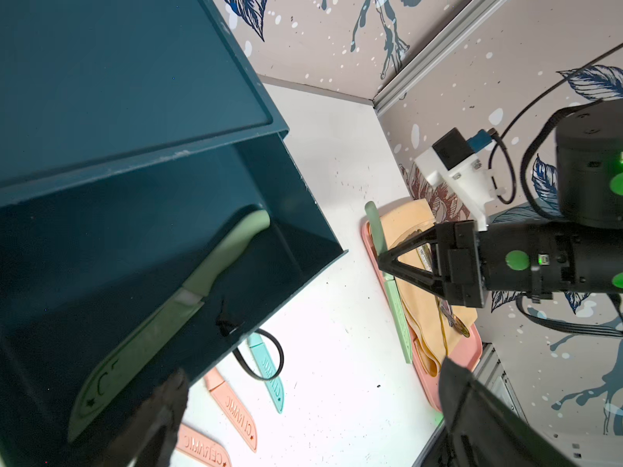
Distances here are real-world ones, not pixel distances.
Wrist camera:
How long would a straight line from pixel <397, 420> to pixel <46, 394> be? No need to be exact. It's about 19in.
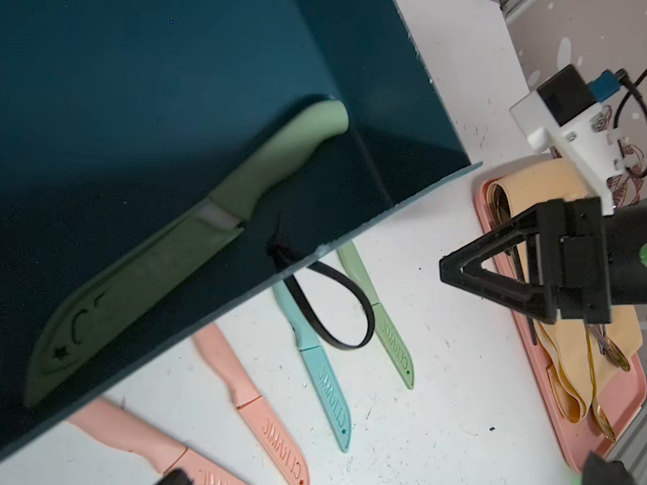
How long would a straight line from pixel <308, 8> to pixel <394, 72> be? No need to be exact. It's about 2in.
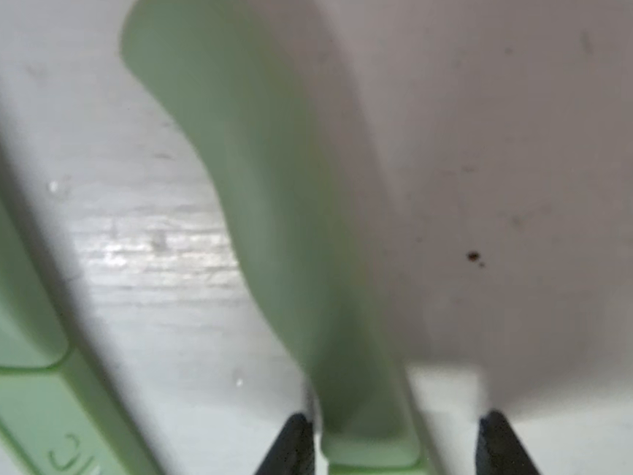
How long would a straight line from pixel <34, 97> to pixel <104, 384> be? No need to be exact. It's about 2in.
